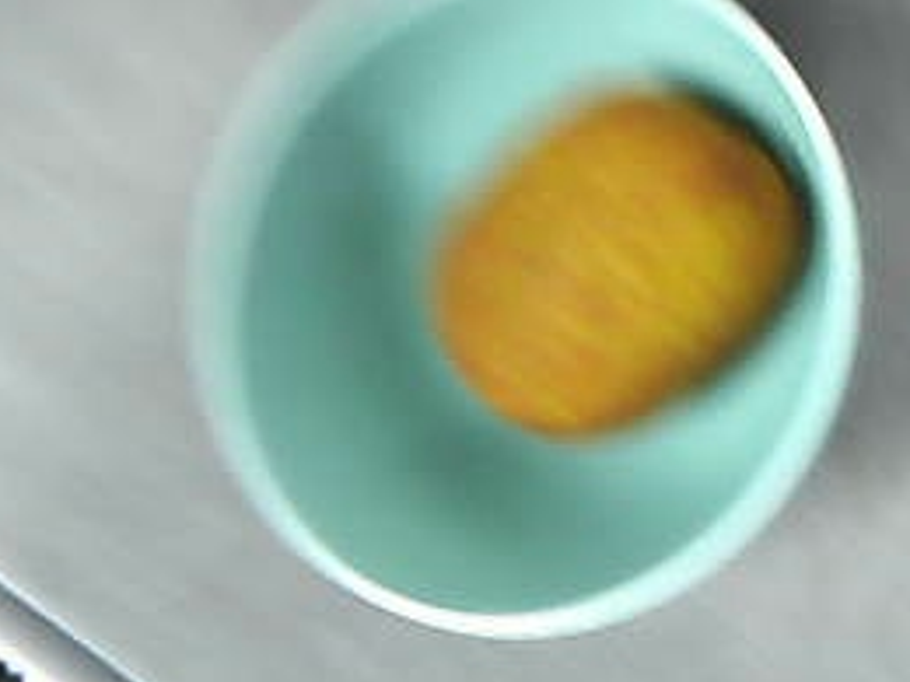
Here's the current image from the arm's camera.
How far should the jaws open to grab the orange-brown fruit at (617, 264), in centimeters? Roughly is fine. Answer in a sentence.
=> The real-world width of the orange-brown fruit at (617, 264) is close to 7 cm.
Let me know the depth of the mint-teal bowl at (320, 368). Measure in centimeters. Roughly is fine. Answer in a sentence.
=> The distance between the lens and the mint-teal bowl at (320, 368) is 30 cm.
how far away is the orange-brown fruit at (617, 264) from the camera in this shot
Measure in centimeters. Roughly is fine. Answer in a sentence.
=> Along the camera's viewing axis, the orange-brown fruit at (617, 264) is 27 cm out.
